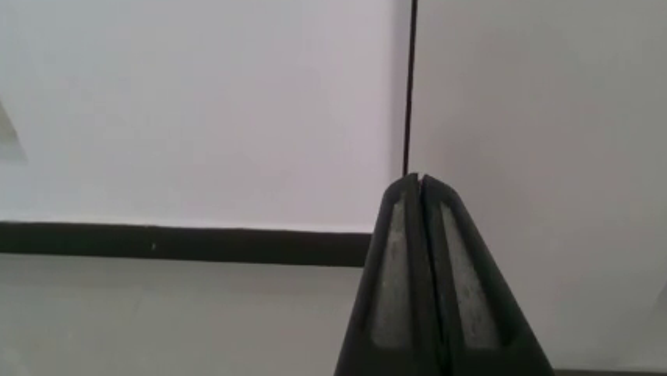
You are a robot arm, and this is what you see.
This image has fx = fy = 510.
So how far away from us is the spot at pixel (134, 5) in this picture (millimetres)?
around 608mm
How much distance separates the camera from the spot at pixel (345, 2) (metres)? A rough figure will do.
around 0.58m
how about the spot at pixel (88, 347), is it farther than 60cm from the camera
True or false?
true
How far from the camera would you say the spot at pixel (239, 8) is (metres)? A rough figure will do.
around 0.60m
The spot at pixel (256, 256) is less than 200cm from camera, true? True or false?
true
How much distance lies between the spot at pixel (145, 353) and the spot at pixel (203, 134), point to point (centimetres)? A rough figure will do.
around 31cm
